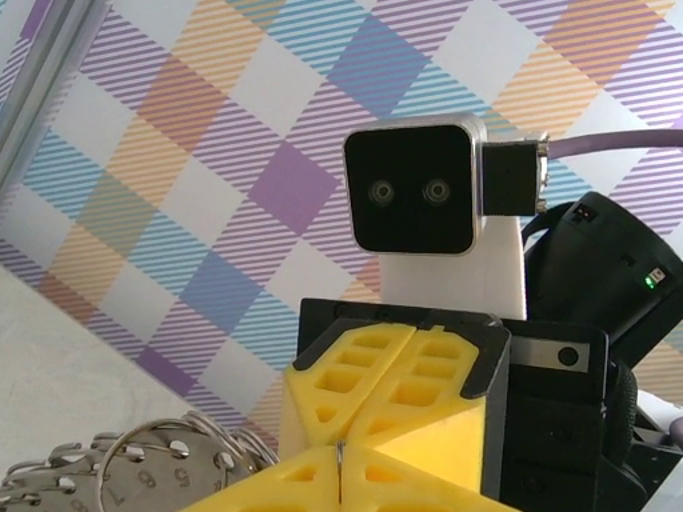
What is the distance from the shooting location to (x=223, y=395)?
2.445 feet

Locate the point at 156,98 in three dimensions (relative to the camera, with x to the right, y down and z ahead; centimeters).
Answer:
(-23.4, -20.0, 66.8)

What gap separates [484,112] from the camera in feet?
2.040

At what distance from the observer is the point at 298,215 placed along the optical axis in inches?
26.70

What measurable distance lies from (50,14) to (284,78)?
28.8 cm

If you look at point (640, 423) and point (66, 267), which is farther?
point (66, 267)

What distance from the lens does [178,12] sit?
64.2cm

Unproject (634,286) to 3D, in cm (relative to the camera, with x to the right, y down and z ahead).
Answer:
(12.0, 1.2, 21.4)

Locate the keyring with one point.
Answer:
[78,504]

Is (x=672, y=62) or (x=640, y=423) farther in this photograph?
(x=672, y=62)

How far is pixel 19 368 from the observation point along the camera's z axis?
1.794 ft

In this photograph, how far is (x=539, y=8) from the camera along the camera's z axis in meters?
0.590

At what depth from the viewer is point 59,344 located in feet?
2.007

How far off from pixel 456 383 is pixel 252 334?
0.625 meters

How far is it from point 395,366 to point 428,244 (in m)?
0.052

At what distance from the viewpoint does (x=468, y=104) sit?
0.622 m

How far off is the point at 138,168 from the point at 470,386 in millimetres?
663

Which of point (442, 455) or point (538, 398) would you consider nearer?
point (442, 455)
